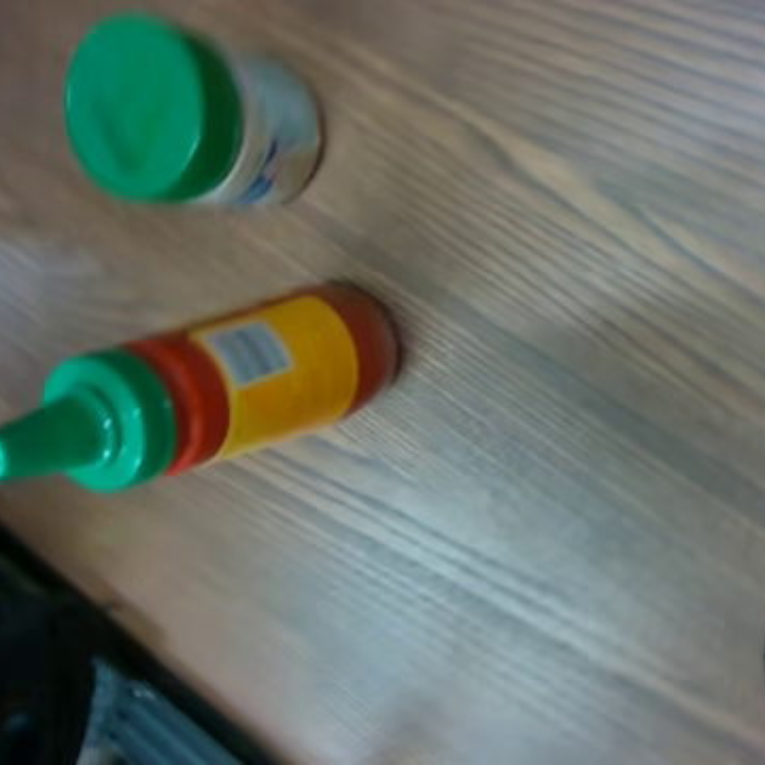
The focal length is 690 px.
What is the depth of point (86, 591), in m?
0.445
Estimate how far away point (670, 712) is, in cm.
31.1
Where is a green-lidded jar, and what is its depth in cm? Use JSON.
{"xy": [190, 115], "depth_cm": 24.3}
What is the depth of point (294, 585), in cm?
37.8
